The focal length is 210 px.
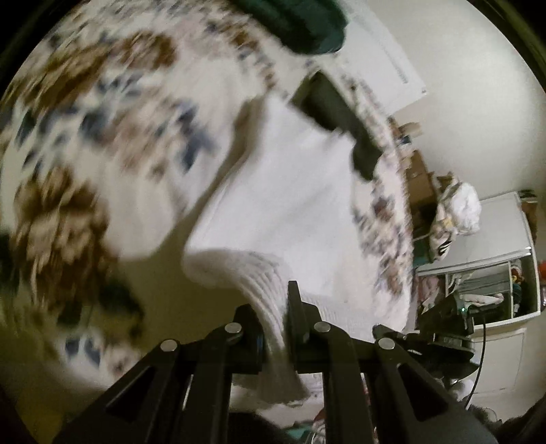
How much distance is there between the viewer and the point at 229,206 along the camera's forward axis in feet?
0.755

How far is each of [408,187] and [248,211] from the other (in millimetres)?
2028

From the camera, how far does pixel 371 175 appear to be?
1.726ft

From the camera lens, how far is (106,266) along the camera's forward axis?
162 mm

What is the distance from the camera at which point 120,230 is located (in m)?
0.174

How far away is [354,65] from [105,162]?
170.3 cm

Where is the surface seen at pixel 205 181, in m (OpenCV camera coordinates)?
(-0.081, -0.059, 0.234)

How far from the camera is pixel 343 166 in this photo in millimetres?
400

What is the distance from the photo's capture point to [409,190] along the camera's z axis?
1730 millimetres

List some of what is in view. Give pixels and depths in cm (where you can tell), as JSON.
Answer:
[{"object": "white knit garment", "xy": [290, 191], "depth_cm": 29.6}, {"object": "white cupboard", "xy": [491, 259]}, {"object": "floral blanket", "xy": [102, 143]}, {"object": "dark green garment", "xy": [293, 24]}]

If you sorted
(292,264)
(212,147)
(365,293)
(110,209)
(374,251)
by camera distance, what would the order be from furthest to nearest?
(374,251) → (365,293) → (292,264) → (212,147) → (110,209)

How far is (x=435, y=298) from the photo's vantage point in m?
2.041

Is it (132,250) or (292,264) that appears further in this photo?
(292,264)

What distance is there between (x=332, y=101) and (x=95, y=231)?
1.848ft

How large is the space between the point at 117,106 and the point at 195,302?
25.5 cm

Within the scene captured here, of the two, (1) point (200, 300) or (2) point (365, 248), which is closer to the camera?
(1) point (200, 300)

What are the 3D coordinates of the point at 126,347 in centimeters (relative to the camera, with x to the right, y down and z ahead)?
(-15.7, 12.4, 15.6)

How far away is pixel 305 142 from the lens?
0.337 metres
